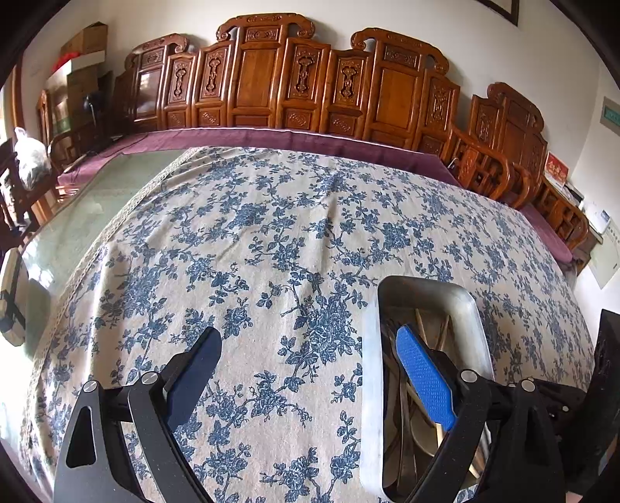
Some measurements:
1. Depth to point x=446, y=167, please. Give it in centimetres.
Roughly 98.3 centimetres from the viewpoint.
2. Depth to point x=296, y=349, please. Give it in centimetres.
Roughly 21.9 centimetres from the viewpoint.
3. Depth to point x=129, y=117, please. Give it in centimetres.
Roughly 96.9 centimetres from the viewpoint.
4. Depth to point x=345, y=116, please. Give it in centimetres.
Roughly 99.9 centimetres from the viewpoint.
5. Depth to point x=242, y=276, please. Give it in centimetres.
Roughly 27.2 centimetres from the viewpoint.
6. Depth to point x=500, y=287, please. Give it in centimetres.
Roughly 30.9 centimetres from the viewpoint.
